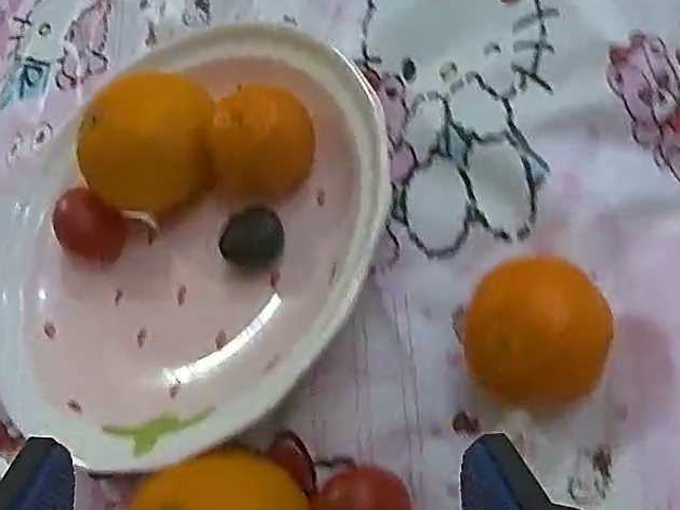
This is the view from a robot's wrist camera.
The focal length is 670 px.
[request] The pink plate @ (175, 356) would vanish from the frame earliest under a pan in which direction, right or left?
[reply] right
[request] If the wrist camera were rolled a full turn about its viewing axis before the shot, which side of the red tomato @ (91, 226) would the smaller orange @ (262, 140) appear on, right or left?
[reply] right
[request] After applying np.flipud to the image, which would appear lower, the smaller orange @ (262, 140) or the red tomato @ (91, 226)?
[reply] the smaller orange
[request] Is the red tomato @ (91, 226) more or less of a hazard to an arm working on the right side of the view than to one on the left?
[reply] less
